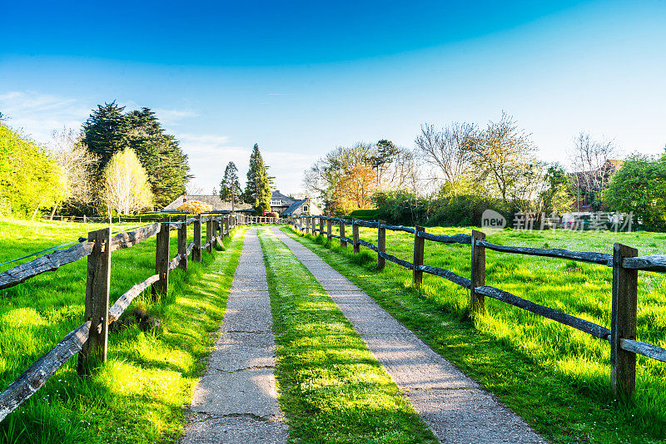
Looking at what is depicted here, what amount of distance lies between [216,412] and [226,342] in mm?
1668

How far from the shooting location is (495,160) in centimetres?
3066

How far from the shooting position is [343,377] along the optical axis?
3.47 meters

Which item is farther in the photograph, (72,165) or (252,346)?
(72,165)

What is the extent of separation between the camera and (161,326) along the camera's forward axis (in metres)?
4.45

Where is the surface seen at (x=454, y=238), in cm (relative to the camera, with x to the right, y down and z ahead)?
(201, 27, 626)

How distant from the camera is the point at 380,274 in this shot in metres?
8.84

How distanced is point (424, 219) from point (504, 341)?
101 feet

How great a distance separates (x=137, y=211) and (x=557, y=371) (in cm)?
6185

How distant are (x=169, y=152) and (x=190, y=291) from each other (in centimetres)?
6785

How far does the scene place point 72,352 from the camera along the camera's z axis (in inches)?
111

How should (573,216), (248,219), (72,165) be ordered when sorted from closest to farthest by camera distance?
(573,216)
(72,165)
(248,219)

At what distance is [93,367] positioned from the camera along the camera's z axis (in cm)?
327

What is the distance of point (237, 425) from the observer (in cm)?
274

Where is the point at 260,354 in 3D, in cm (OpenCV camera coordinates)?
(-80, 145, 412)

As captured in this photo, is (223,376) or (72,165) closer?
(223,376)

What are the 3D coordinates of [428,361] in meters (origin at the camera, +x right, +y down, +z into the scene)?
(1.01, 1.48, 4.00)

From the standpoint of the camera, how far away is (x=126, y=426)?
2.65 meters

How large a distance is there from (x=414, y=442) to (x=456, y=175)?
35.7m

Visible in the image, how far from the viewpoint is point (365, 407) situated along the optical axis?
2975 mm

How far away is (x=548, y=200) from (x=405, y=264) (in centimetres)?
2451

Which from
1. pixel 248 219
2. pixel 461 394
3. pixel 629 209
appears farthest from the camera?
pixel 248 219

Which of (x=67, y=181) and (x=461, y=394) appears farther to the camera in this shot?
(x=67, y=181)
